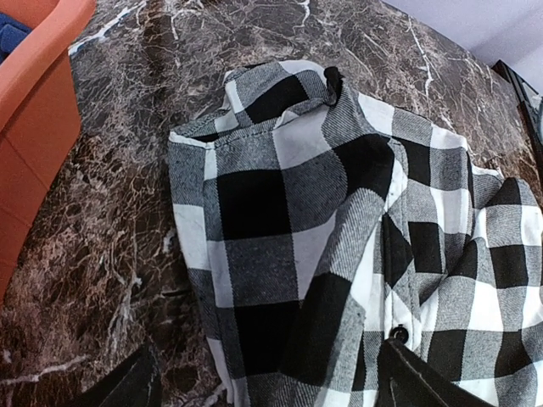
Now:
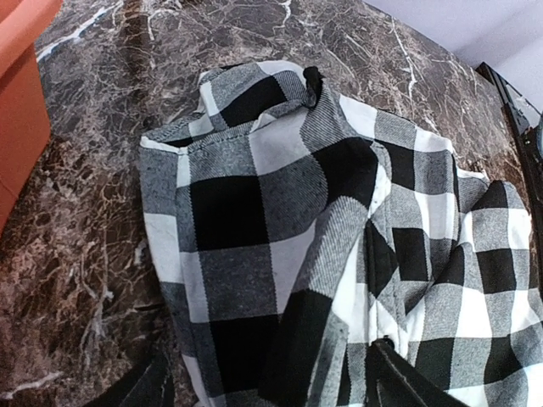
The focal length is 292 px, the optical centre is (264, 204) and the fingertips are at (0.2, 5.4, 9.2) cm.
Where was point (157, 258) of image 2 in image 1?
[185, 246]
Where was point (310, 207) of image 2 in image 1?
[331, 199]
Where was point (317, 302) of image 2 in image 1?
[337, 284]
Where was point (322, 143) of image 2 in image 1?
[342, 139]
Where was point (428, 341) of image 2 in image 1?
[440, 331]
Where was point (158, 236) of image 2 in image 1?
[186, 226]
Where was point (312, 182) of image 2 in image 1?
[333, 176]
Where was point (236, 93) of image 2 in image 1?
[260, 91]
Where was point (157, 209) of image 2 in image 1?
[185, 200]
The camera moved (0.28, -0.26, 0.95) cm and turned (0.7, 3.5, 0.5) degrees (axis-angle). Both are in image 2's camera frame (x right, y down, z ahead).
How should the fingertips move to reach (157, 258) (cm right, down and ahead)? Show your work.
Same point in image 1: (185, 246)
Lens distortion: small
Corrected for the turn = (185, 246) rotated by (-0.7, -3.5, -0.5) degrees = (166, 251)
Disparity in x = 166 − 157 = 9 px, too small to triangulate
Depth by eye ≈ 14.1 cm
Right of the camera ≈ -5.5 cm
Down from the camera ≈ 2.7 cm
Offset = (right, down, depth) − fingertips = (-5.5, 2.7, 14.1) − (0.2, 5.4, 9.2) = (-5.7, -2.7, 4.9) cm
Is that point where the fingertips would close? no
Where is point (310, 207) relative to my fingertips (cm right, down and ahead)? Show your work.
Same point in image 1: (331, 199)
Lens distortion: small
Corrected for the turn = (331, 199) rotated by (-0.7, -3.5, -0.5) degrees = (312, 202)
Disparity in y = 202 − 207 = -5 px, too small to triangulate
Depth by eye ≈ 14.6 cm
Right of the camera = (x − centre x) × depth ÷ focal length = (310 − 264) × 14.6 ÷ 292 = 2.3 cm
Down from the camera = (y − centre y) × depth ÷ focal length = (207 − 204) × 14.6 ÷ 292 = 0.1 cm
Offset = (right, down, depth) − fingertips = (2.3, 0.1, 14.6) − (0.2, 5.4, 9.2) = (2.1, -5.3, 5.4) cm
Is that point where the fingertips would close? no
